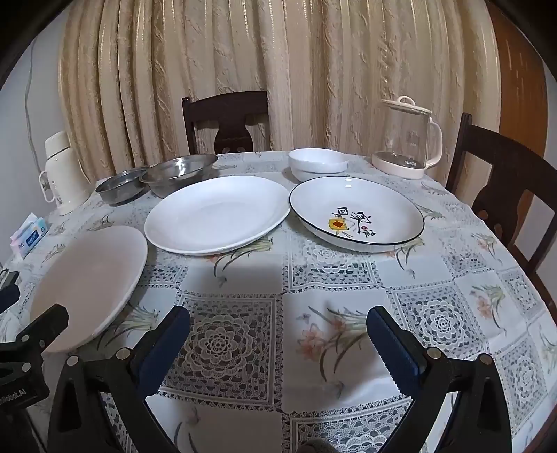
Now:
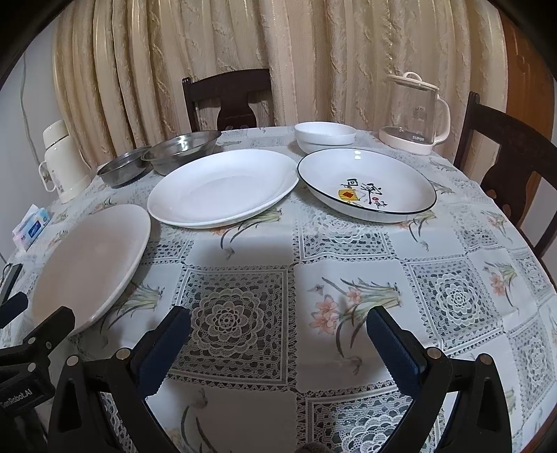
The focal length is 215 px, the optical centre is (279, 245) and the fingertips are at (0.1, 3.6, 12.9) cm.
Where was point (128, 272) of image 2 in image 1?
[125, 293]
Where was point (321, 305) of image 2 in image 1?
[307, 333]
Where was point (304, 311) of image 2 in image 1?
[291, 338]
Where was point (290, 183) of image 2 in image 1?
[282, 213]
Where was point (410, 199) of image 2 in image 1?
[398, 228]
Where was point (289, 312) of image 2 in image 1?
[277, 339]
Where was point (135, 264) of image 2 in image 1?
[133, 286]
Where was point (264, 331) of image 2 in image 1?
[252, 356]
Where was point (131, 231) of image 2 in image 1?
[128, 253]
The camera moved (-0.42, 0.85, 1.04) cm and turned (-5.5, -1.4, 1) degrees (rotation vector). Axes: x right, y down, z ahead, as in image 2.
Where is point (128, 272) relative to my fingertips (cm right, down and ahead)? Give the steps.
In image 1: (125, 293)
Lens distortion: too large to triangulate
Depth ≈ 14.3 cm
Right of the camera ≈ -12.4 cm
Down from the camera ≈ 2.3 cm
From the fingertips = (right, down, depth) - fingertips = (-12.4, 2.3, 14.3) - (0.1, 3.6, 12.9) = (-12.5, -1.3, 1.4) cm
If I closed now, would that point be between the fingertips? no
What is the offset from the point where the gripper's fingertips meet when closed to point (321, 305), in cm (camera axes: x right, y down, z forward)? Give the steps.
In image 1: (307, 333)
Lens distortion: small
Corrected for the turn = (307, 333) rotated by (5.5, 1.4, -1) degrees = (313, 309)
Parallax in x = 313 - 321 = -8 px, too small to triangulate
Depth ≈ 15.0 cm
Right of the camera ≈ 3.0 cm
Down from the camera ≈ 4.4 cm
From the fingertips = (right, down, depth) - fingertips = (3.0, 4.4, 15.0) - (0.1, 3.6, 12.9) = (2.9, 0.8, 2.1) cm
If I closed now, would that point be between the fingertips? no
